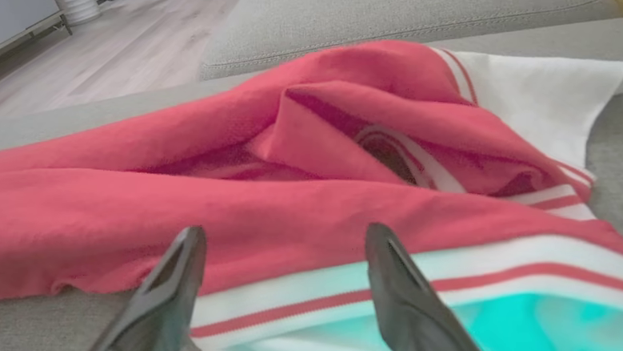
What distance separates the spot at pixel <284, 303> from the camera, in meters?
Around 0.125 meters
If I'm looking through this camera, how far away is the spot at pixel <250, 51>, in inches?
Around 20.9 inches
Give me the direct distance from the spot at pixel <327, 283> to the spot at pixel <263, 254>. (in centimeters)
Around 2.4 centimeters
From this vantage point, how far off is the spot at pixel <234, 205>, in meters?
Around 0.135 meters
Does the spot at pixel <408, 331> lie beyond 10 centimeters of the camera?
No
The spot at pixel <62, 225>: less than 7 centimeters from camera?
No
